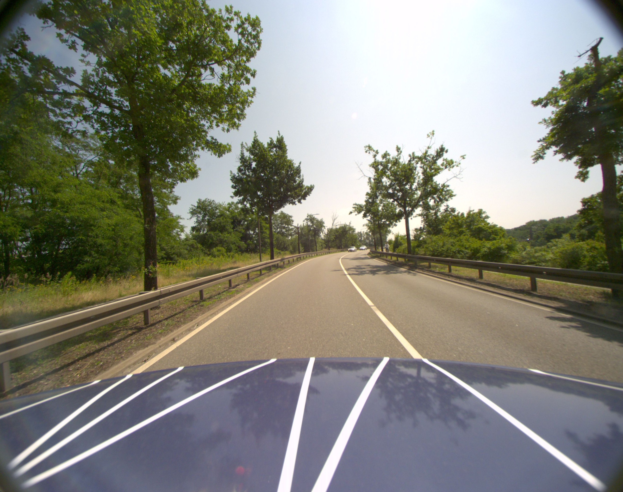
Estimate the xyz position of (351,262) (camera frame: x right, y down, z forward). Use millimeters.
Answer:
(3662, 1358, 20362)

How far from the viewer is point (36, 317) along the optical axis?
620cm

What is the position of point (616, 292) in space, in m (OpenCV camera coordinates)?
(5.58, 0.81, 4.01)

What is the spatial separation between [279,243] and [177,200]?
3305 centimetres

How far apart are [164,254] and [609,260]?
27145 millimetres

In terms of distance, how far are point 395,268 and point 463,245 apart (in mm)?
5365

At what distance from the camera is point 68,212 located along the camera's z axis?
12127 millimetres

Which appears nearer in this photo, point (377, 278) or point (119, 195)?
point (377, 278)

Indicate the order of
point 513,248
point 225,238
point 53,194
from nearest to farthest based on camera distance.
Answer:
point 513,248 → point 53,194 → point 225,238

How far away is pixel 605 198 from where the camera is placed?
15.8ft

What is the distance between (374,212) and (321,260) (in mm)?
8390

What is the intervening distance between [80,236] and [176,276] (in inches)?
213

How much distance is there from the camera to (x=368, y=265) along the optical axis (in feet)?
58.6

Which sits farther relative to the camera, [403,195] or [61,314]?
[403,195]

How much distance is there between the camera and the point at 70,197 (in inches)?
483

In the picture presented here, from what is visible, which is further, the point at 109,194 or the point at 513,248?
the point at 109,194

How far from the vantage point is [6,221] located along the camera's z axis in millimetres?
10207

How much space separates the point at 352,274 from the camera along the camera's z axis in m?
12.7

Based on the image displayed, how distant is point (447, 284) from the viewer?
337 inches

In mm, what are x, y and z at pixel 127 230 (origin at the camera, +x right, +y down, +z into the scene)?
(-11649, -1140, 13739)

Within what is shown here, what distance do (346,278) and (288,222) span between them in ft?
191

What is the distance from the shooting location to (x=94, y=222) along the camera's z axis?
12.7 metres

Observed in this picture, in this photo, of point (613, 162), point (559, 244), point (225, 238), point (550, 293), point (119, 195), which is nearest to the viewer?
point (613, 162)
